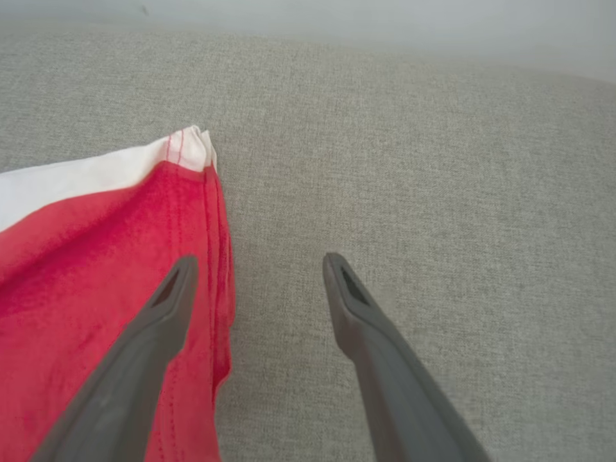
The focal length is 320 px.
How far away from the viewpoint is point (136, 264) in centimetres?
14.2

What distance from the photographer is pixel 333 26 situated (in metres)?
0.358

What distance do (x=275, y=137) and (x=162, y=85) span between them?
8.8 cm

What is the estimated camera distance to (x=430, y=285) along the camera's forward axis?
0.164m

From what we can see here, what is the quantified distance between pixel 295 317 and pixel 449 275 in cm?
8.2

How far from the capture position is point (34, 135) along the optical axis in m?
0.177

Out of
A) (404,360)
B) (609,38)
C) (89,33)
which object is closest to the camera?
(404,360)

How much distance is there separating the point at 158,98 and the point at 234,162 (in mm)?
73

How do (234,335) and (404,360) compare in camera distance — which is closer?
(404,360)

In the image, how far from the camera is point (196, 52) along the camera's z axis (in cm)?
22.2

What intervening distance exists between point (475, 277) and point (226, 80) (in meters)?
0.192

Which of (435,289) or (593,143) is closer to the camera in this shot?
(435,289)

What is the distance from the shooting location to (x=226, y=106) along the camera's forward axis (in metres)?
0.202

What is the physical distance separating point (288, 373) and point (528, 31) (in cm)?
40.8

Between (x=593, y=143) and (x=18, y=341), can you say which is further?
(x=593, y=143)

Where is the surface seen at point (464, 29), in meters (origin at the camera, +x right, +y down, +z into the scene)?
(0.160, -0.206, 0.350)

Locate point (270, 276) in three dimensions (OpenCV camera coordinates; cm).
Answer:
(-1.9, 2.3, 15.6)

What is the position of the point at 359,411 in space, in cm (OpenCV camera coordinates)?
(2.2, 7.8, 13.3)

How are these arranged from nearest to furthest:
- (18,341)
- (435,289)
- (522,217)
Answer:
(18,341) < (435,289) < (522,217)

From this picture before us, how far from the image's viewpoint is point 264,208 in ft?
0.563

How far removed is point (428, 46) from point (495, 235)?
279 millimetres

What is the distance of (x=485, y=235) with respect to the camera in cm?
17.9

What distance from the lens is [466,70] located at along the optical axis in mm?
241
